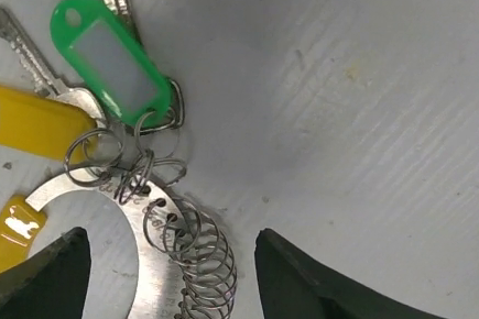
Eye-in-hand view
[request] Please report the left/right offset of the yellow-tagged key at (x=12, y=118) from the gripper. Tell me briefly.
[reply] 2.3 inches to the left.
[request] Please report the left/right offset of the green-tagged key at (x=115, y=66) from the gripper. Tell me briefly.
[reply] 0.8 inches to the left.
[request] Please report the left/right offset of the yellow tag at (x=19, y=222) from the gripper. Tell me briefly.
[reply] 2.5 inches to the left.
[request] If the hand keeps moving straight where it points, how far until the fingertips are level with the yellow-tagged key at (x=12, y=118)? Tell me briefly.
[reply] 1.3 inches from the fingertips.
